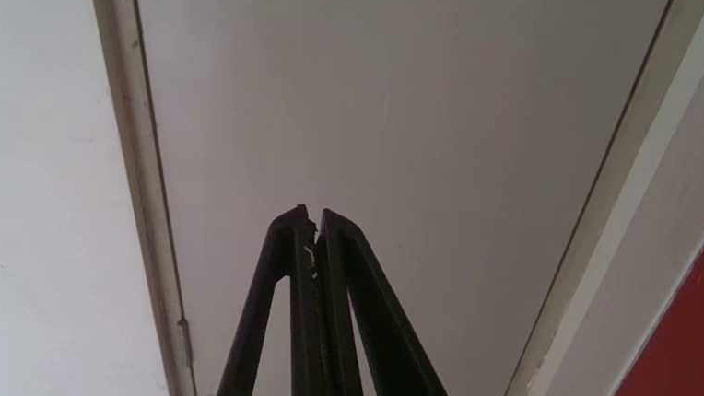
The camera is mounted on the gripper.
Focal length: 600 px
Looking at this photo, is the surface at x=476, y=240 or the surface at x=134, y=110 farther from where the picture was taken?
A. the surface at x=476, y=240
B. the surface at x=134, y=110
A
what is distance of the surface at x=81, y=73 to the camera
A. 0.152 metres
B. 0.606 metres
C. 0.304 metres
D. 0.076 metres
B
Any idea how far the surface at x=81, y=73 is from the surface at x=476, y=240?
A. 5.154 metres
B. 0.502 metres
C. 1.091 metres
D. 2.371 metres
B
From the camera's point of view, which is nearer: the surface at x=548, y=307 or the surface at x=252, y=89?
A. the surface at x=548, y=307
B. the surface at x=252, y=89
B
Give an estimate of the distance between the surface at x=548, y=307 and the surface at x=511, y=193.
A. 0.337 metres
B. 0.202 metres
B
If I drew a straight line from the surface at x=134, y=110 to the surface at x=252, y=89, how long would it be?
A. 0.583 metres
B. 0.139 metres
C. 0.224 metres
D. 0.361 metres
B
